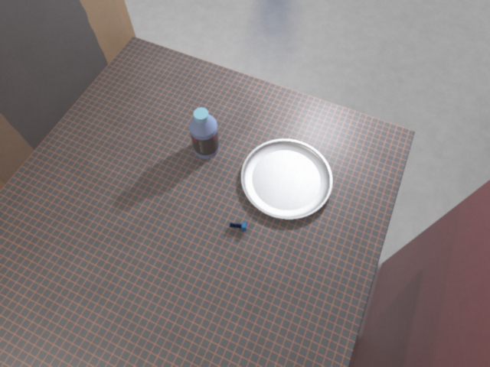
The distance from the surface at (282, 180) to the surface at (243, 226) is 14.6cm.
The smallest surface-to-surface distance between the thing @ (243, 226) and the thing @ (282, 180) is 3.7cm.
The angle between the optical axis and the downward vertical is 28°.
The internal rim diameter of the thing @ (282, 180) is 19.2cm.
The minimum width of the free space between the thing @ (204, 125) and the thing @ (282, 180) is 7.0cm.
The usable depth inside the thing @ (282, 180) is 1.2cm.
